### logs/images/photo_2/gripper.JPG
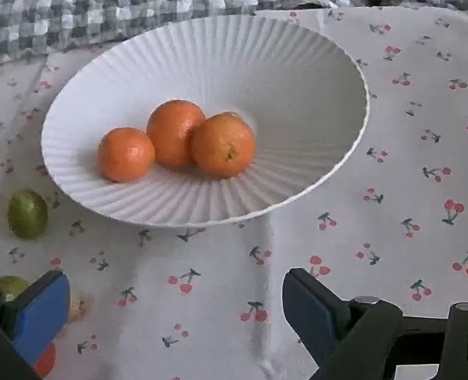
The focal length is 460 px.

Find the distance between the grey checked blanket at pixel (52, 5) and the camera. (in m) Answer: 0.437m
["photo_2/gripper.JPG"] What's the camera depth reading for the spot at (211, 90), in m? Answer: 0.349m
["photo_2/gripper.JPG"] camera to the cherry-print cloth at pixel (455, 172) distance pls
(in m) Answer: 0.267m
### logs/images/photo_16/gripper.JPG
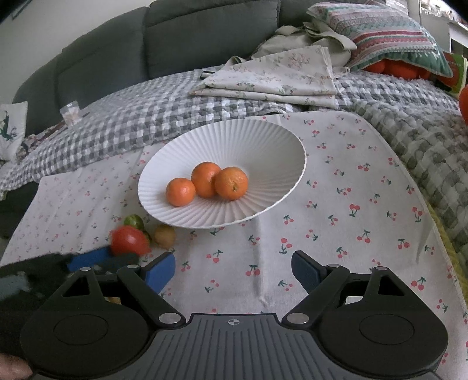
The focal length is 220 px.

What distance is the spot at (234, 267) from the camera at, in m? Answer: 0.206m
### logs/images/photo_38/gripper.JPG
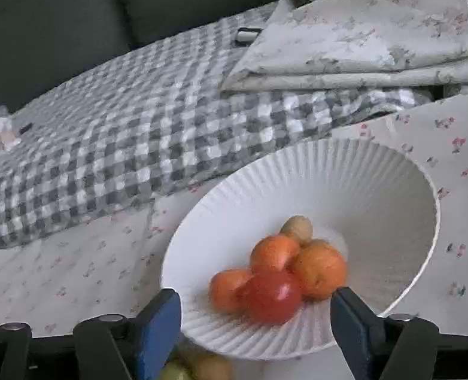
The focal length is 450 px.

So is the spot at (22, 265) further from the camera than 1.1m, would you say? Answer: No
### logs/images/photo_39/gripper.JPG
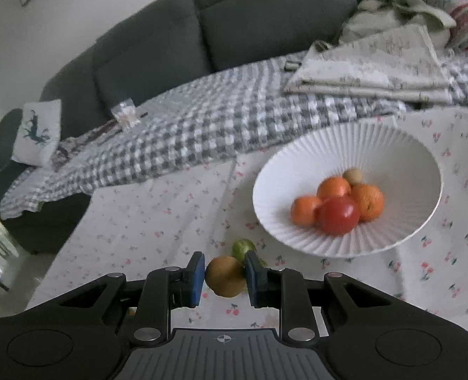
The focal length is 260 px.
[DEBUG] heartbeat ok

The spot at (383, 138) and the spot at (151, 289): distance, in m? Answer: 0.323m
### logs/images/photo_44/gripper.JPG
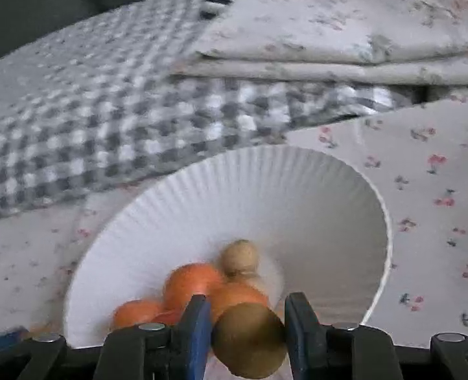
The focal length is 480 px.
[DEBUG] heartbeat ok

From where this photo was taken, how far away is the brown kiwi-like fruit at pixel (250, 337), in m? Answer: 0.127m
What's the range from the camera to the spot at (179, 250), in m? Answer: 0.354m
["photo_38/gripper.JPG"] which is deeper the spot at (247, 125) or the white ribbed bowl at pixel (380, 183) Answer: The spot at (247, 125)
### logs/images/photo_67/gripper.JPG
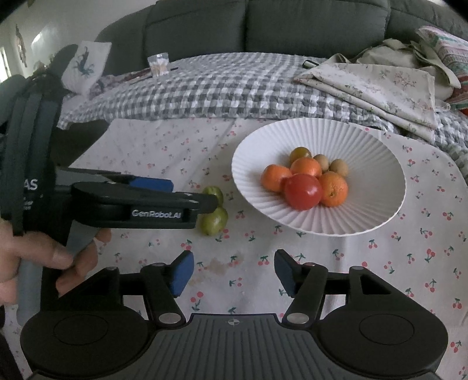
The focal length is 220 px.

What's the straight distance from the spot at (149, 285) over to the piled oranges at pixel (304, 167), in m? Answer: 0.206m
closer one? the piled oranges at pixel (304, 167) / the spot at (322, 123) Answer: The piled oranges at pixel (304, 167)
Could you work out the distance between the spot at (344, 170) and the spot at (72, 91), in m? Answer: 1.595m
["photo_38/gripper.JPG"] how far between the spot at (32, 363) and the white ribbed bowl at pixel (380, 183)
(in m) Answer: 0.306m
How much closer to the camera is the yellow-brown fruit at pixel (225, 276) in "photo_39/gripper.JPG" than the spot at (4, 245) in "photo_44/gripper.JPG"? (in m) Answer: 0.354m
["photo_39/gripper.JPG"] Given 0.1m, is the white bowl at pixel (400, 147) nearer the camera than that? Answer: No
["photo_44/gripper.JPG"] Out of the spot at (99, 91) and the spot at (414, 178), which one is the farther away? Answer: The spot at (99, 91)
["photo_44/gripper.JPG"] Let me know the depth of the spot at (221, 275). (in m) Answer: 0.306m
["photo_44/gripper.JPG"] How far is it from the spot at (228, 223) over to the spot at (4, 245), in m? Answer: 0.277m
